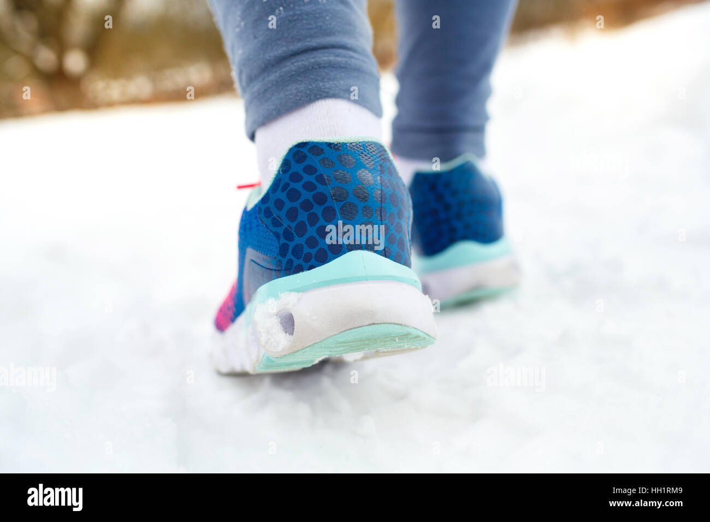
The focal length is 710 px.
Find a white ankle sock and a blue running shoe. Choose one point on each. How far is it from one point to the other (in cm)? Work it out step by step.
White ankle sock: at (311, 129), depth ≈ 32.0 cm
Blue running shoe: at (324, 264), depth ≈ 30.1 cm
Offset in the image plane ≈ 6.1 cm
Depth offset = 32.0 - 30.1 = 1.9 cm
Distance = √(offset in the image plane² + depth offset²) = √(6.1² + 1.9²) = 6.4 cm
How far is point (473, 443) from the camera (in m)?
0.324
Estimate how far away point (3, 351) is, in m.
0.401
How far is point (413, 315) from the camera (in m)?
0.297
